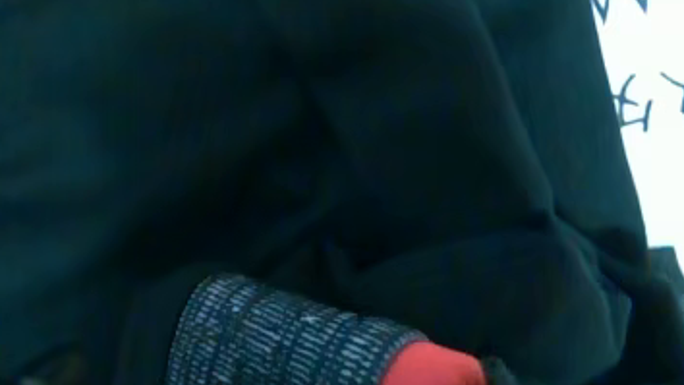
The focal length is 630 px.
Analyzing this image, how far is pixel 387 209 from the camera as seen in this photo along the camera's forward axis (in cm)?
12.0

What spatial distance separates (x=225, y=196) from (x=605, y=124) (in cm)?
8.5

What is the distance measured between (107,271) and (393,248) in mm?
56

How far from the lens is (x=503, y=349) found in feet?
0.349

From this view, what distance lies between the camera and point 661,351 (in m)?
0.120

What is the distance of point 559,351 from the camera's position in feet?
0.353

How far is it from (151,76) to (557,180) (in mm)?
86

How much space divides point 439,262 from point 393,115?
28mm

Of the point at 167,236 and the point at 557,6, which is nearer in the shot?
the point at 167,236

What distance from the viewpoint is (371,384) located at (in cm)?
7.5

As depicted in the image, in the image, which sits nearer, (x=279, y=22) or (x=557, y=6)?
(x=279, y=22)

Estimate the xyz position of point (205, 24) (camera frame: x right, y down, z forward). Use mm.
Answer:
(-28, -35, 125)

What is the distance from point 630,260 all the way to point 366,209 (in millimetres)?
56

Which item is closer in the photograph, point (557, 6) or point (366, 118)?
point (366, 118)

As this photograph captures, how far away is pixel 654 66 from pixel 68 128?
0.134m

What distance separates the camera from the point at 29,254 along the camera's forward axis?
0.120 metres

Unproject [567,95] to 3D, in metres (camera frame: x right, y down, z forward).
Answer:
(0.048, -0.021, 0.141)

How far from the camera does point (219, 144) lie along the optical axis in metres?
0.124

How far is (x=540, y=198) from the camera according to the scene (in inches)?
4.66

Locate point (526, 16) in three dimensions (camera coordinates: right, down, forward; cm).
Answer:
(4.0, -3.9, 14.1)

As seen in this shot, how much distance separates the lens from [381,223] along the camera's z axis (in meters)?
0.121
